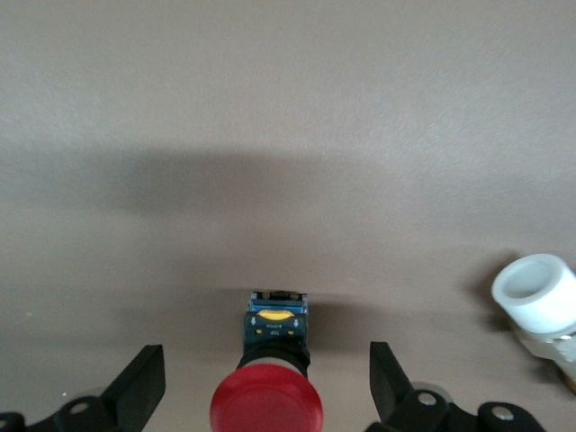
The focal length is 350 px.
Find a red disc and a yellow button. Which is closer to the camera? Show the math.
Red disc: at (263, 398), depth ≈ 11.4 cm
Yellow button: at (273, 315), depth ≈ 15.8 cm
Comparison: 11.4 < 15.8
Closer to the camera: red disc
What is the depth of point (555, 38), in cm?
16.4
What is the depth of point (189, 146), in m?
0.176
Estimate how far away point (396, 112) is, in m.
0.171
